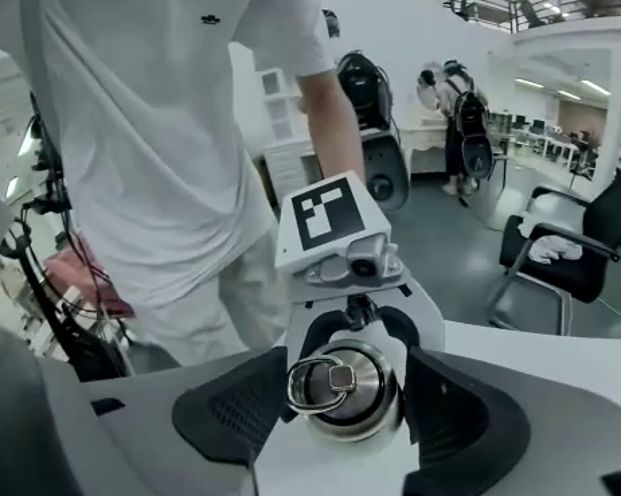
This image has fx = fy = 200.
line length the spot at (484, 199) to the spot at (420, 153) (mm) = 1017
line length the spot at (399, 352) to the spot at (452, 386) (mm) = 183
line length the spot at (430, 371) to the spot at (354, 199) (mm) = 121
the spot at (452, 386) camera range (mm) = 51
